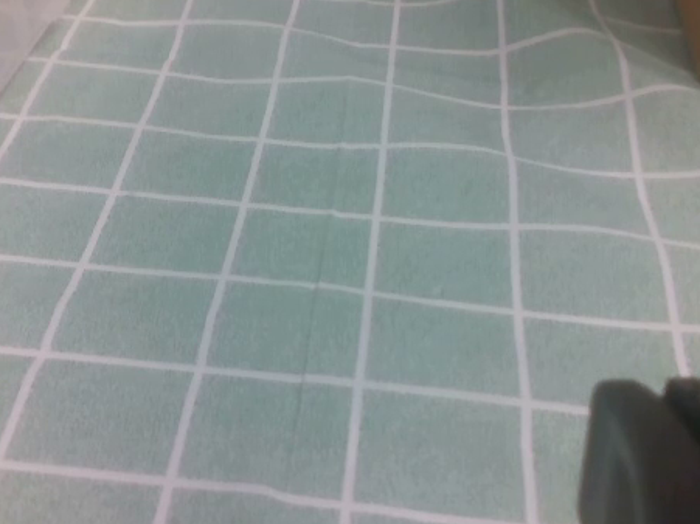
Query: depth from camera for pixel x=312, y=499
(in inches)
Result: around 10 in
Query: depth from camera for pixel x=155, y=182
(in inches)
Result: around 13 in
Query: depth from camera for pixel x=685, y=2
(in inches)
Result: around 16 in
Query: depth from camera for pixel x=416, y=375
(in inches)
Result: around 11 in
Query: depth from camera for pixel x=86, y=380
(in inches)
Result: around 11 in
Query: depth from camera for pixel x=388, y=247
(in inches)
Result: around 12 in
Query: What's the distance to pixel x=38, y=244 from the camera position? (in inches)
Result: around 12 in
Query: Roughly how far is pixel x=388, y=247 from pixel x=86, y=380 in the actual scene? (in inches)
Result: around 4 in
